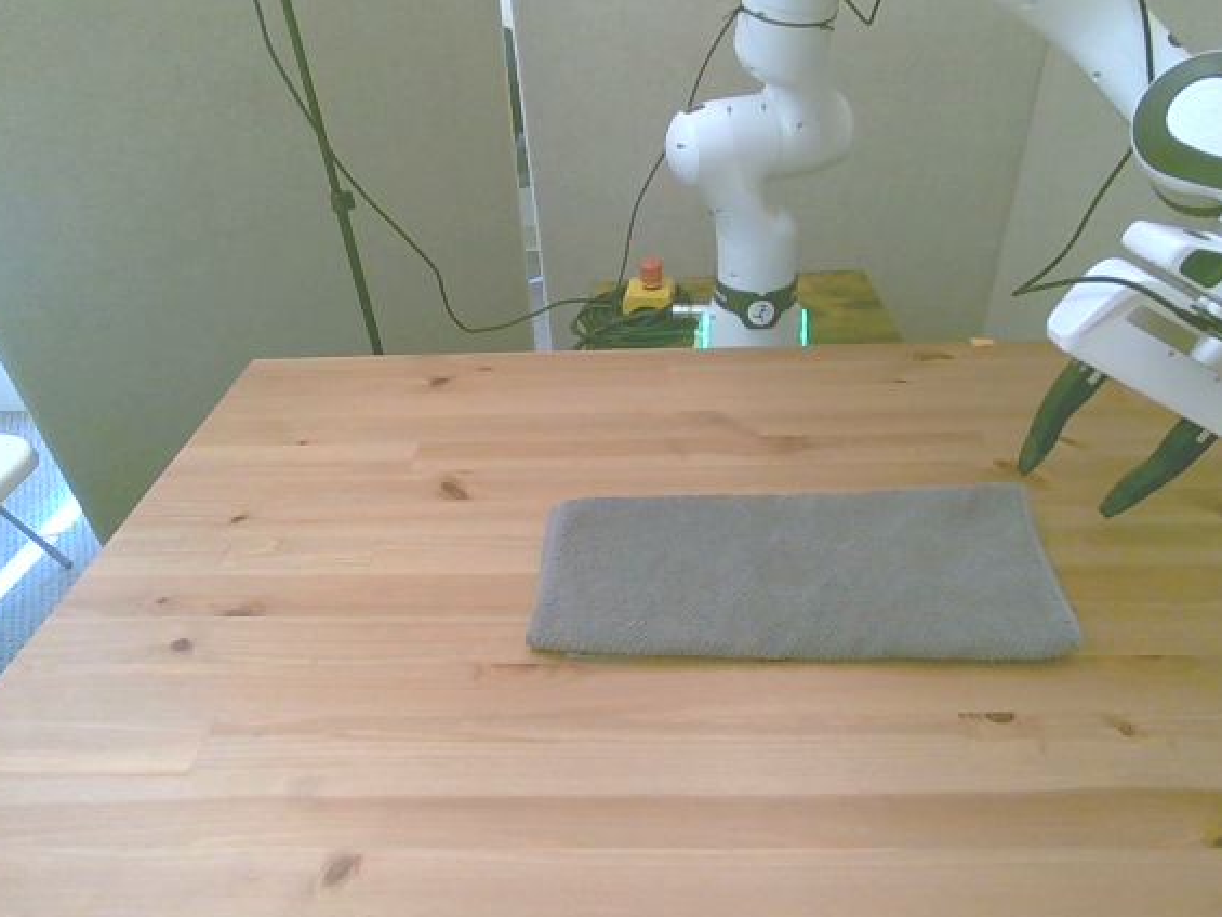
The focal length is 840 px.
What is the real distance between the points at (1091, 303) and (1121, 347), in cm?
4.3
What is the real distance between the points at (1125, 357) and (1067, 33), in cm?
29.8
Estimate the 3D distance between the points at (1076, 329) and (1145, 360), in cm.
6.0
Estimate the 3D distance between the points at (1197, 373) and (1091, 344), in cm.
8.4
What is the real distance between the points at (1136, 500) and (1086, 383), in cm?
11.9
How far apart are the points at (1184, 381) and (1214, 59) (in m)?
0.22
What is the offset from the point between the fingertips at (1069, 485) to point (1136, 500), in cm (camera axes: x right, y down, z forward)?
4.9, 1.1, -0.8
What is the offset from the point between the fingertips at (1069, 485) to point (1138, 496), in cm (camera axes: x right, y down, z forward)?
5.0, 0.8, -0.9
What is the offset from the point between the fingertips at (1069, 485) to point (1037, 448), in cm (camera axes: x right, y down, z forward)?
-3.7, -3.0, -2.2
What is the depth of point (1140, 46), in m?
0.69
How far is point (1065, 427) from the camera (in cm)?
64.3
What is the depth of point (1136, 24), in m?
0.69
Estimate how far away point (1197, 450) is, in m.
0.65
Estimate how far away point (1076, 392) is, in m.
0.63
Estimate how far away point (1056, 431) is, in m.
0.65
